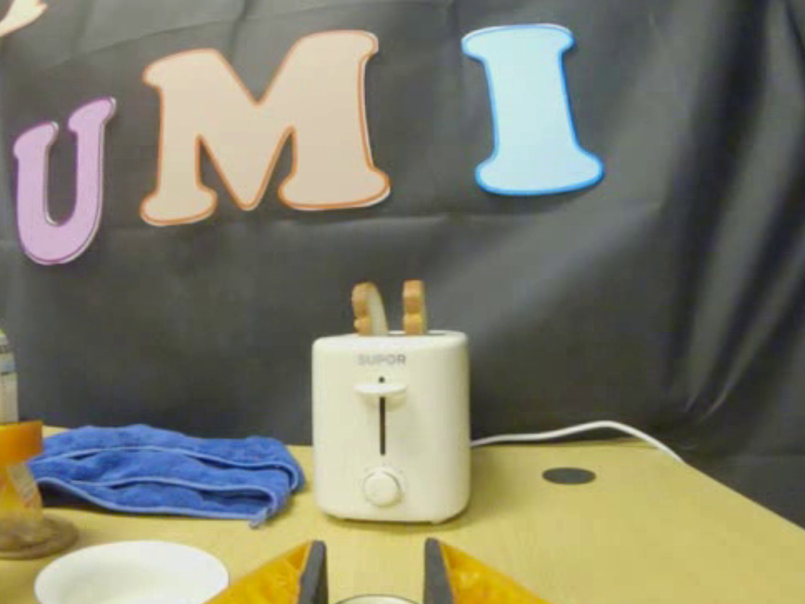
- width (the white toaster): 132 mm
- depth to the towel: 468 mm
